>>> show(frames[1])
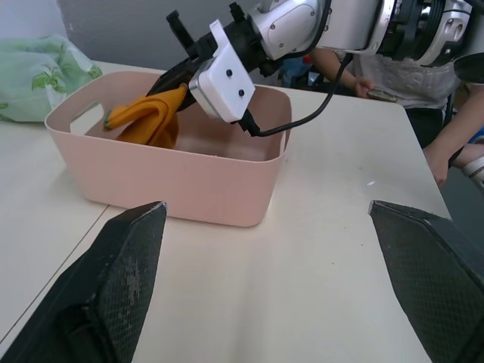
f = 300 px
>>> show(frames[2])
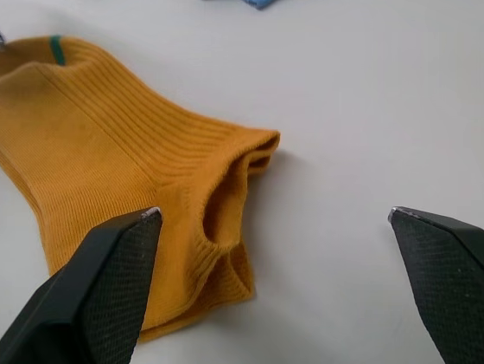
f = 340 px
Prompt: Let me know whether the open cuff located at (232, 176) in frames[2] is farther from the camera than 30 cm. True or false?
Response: False

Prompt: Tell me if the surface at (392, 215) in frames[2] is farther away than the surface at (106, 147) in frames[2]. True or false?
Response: False

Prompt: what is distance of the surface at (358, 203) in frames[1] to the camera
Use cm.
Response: Around 36.7 cm

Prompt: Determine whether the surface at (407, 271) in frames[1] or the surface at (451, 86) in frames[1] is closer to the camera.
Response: The surface at (407, 271) in frames[1]

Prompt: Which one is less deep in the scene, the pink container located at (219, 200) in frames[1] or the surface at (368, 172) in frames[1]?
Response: The pink container located at (219, 200) in frames[1]

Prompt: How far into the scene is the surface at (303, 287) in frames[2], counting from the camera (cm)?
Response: Around 11.4 cm

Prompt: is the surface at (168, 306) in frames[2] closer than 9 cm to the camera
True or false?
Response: False

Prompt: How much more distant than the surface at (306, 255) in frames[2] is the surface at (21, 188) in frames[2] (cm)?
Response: Around 4.9 cm

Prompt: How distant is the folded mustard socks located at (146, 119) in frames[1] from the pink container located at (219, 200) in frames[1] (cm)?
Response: Around 10.9 cm

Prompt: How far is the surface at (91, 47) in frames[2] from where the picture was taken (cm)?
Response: Around 18.1 cm

